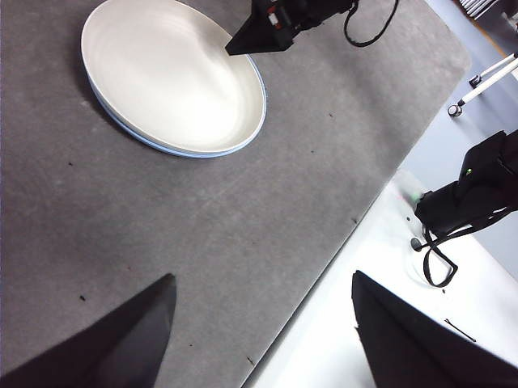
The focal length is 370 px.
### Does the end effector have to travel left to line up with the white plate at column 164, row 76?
yes

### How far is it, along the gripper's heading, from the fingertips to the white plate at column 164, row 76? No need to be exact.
0.33 m

